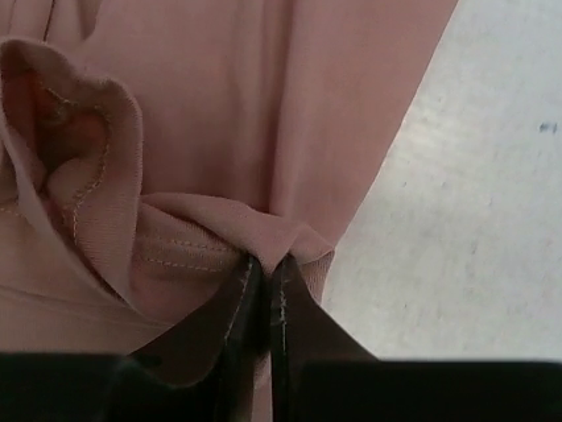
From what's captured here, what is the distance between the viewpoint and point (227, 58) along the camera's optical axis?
17.3cm

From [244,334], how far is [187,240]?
65 millimetres

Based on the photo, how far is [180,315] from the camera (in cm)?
15.7

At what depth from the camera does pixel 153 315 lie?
0.157 metres

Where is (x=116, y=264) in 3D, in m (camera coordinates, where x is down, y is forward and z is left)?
(0.015, 0.147, 0.047)

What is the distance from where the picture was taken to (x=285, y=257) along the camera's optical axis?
0.144 meters

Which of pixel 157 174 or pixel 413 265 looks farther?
pixel 413 265

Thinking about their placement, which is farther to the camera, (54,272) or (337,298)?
(337,298)

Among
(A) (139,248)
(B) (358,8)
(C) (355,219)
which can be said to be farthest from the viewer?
(C) (355,219)

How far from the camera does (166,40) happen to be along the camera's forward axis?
0.562 ft

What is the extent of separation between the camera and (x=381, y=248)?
0.199 m

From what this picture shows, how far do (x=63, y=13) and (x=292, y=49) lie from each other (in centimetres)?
7.6

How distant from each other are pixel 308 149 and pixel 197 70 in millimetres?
45

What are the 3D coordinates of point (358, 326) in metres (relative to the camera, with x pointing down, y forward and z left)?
(0.046, 0.204, -0.031)

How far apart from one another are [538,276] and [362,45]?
0.116 metres

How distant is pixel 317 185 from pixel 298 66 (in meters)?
0.040

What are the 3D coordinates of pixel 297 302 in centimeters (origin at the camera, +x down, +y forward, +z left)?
(1.9, 10.7, -0.3)

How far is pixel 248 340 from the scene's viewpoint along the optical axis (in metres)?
0.086

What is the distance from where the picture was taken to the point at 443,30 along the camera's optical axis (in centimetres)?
18.2

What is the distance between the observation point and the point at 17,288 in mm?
166

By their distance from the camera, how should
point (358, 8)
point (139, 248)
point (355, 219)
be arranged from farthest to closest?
point (355, 219) > point (358, 8) > point (139, 248)

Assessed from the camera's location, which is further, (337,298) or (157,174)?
(337,298)

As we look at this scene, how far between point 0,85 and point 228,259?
0.078 metres
